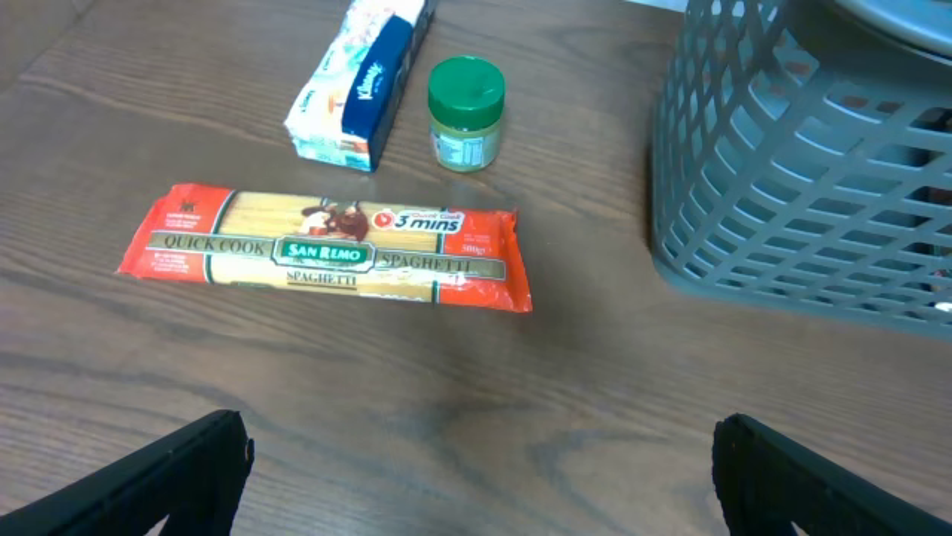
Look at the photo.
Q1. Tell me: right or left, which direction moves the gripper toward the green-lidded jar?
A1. Left.

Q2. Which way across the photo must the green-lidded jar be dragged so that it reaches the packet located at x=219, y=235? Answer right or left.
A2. Left.

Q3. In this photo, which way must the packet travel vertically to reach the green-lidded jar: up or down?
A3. Up.

